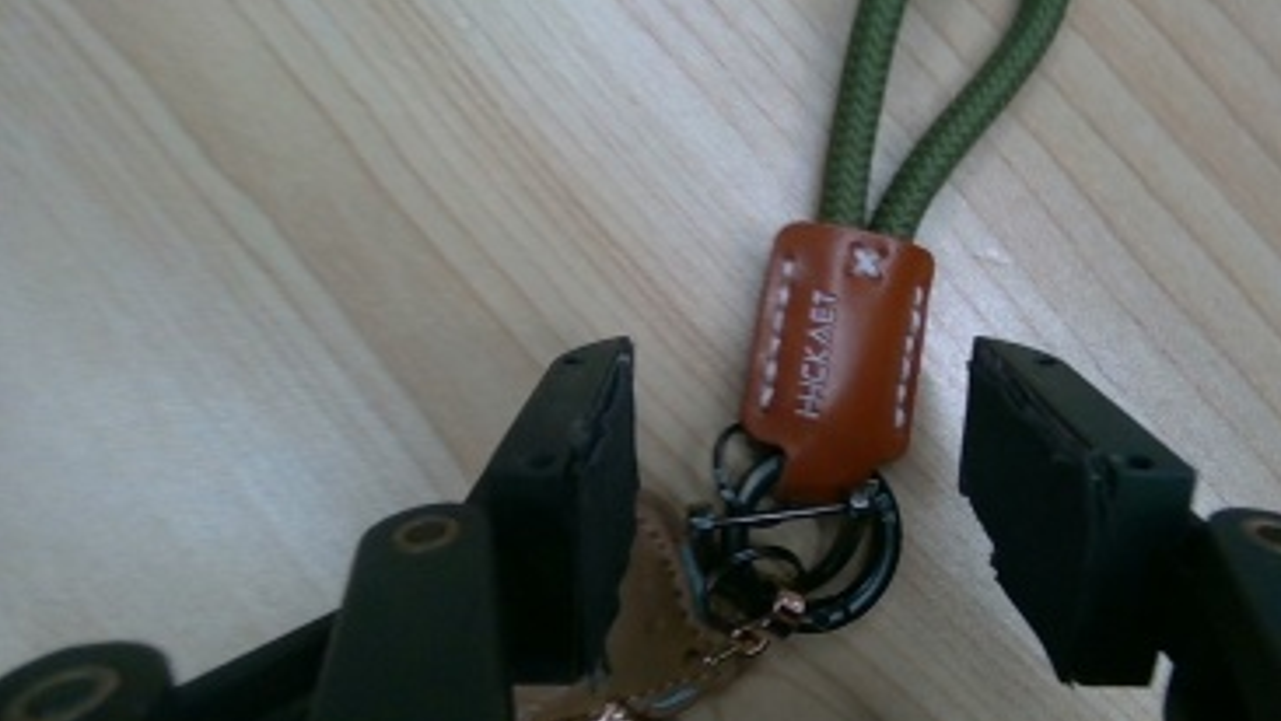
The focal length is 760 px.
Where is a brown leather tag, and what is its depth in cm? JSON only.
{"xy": [834, 309], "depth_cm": 10.9}
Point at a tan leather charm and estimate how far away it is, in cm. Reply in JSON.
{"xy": [652, 624], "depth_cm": 11.4}
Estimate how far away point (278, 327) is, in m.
0.12
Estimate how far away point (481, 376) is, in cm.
12.1
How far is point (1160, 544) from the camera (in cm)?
6.9
